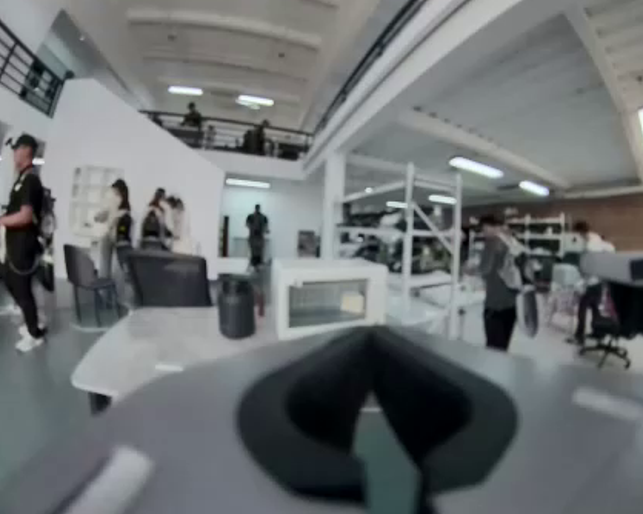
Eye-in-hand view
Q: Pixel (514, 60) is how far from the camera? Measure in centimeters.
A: Pixel (514, 60) sits about 106.4 centimeters away.
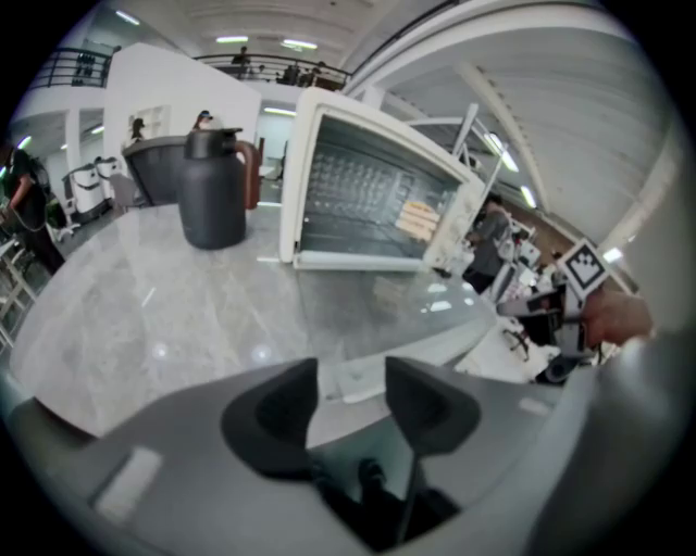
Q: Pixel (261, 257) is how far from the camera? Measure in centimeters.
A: Pixel (261, 257) sits about 29.0 centimeters away.
